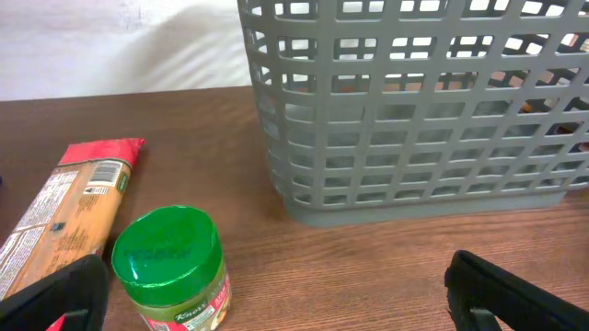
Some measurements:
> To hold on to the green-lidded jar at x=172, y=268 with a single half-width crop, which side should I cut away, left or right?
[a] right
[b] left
a
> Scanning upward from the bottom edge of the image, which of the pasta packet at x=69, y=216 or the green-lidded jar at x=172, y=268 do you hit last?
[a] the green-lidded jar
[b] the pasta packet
b
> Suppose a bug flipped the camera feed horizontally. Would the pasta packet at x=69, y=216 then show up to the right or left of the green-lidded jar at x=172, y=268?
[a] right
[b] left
a
